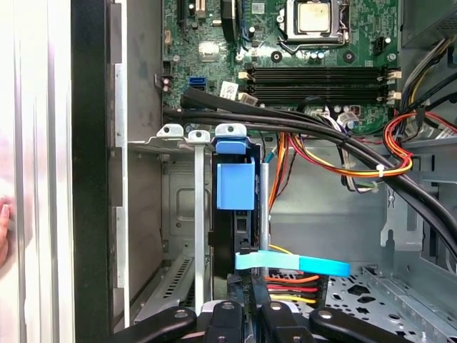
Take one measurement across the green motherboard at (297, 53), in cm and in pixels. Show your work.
Real size ≈ 24.3 cm
Opposite edges: (163, 53), (396, 53)
Size in pixels = 396 − 163 = 233 px
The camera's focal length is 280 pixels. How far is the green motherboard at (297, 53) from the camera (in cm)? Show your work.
Depth = focal length × real size / size in pixels = 280 × 24.3 / 233 = 29.2 cm
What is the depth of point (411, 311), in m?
0.213
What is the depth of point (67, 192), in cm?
32.3
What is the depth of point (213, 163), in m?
0.162
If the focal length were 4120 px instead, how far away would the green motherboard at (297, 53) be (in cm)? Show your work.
Depth = focal length × real size / size in pixels = 4120 × 24.3 / 233 = 429.7 cm
